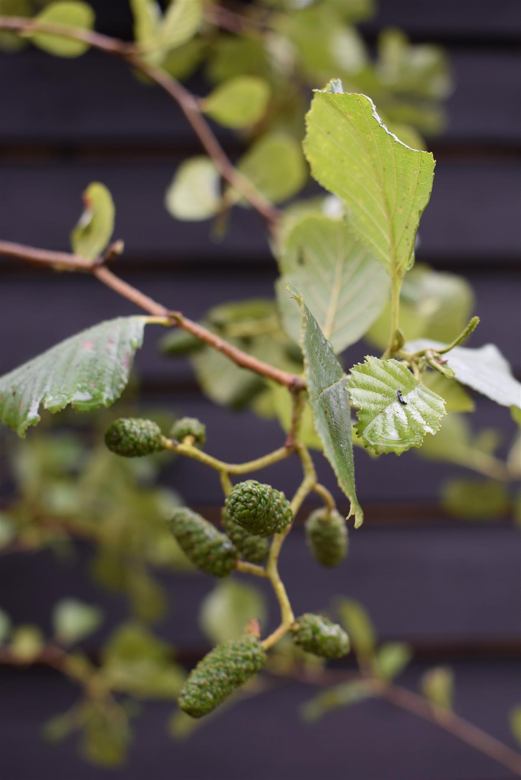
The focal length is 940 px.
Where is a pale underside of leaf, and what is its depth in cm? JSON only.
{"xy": [330, 403], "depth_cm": 17.6}
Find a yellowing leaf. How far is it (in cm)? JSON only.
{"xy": [369, 174], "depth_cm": 19.1}
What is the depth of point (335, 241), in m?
0.242
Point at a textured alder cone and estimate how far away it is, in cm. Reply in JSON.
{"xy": [221, 674], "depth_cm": 19.2}
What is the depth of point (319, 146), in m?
0.195
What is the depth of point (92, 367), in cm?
19.3
